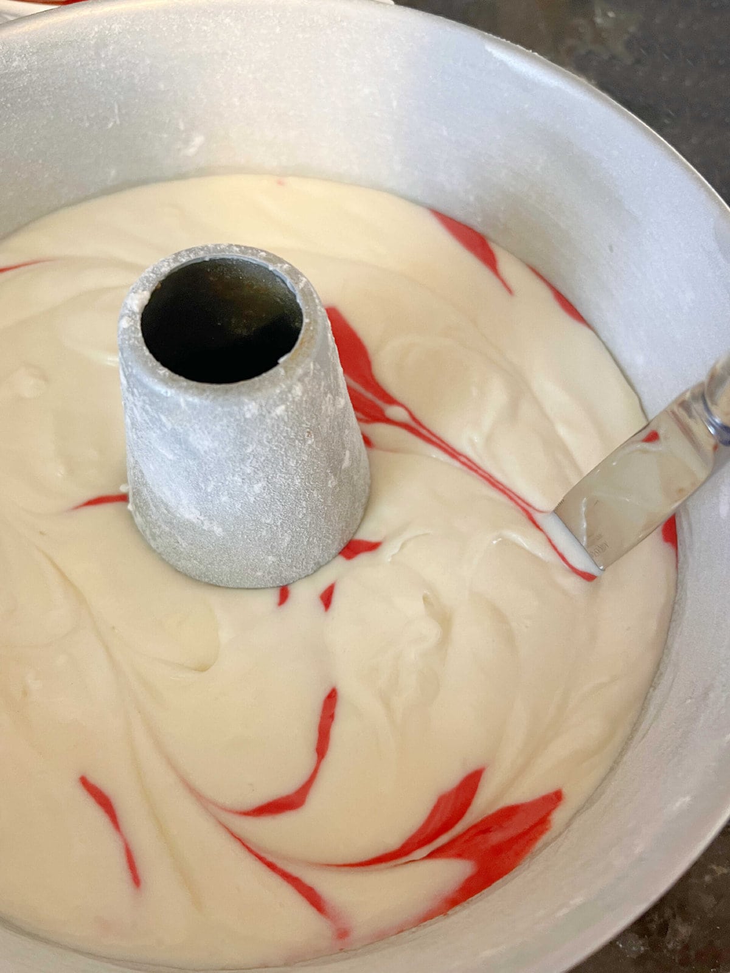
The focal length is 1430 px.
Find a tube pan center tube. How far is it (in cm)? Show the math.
Location: (238, 419)
Endpoints: (201, 247), (271, 586)
Size in pixels = sqrt((271 - 201)^2 + (586 - 247)^2) = 346 px
Real size ≈ 8.3 cm
Depth = focal length * real size / size in pixels = 1430 * 8.3 / 346 = 34.3 cm
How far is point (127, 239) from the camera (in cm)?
42.8
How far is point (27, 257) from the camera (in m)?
0.427
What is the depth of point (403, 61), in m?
0.416
